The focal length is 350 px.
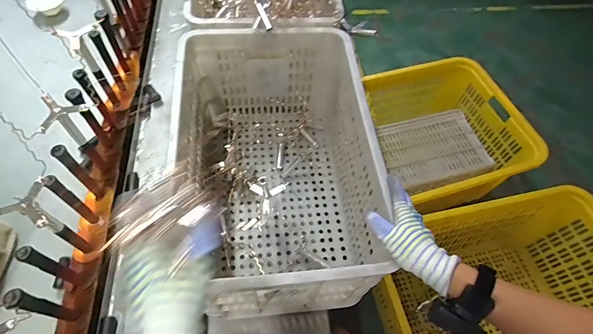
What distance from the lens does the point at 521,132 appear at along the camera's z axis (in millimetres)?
1219

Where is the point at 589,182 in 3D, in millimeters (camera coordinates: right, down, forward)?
(1318, 69, 1536)

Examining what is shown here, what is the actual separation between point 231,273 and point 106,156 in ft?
1.11

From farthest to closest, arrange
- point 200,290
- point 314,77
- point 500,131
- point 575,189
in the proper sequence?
point 500,131 → point 575,189 → point 314,77 → point 200,290

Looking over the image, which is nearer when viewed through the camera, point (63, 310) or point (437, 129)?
point (63, 310)

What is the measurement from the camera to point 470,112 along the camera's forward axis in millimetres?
1434

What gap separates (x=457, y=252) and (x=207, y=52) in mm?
1231

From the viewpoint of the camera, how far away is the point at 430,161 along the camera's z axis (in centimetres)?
129.5

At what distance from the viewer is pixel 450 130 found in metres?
1.31

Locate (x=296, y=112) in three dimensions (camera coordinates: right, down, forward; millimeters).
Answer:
(0, -148, 944)

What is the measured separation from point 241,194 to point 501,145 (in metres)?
1.07

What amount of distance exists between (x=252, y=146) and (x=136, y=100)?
294 mm

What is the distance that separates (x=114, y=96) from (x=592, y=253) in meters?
1.44

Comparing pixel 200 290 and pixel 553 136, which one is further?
pixel 553 136

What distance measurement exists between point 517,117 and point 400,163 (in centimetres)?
43.7

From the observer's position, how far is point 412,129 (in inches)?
51.84

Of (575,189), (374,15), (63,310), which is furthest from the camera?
(374,15)

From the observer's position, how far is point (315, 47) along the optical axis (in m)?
0.78

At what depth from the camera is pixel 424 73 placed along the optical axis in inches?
57.15

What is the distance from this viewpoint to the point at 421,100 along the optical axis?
5.162 feet

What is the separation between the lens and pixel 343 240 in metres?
0.79

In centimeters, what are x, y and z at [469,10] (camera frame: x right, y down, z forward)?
(95.7, -86.4, 189.4)

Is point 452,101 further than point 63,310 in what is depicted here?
Yes
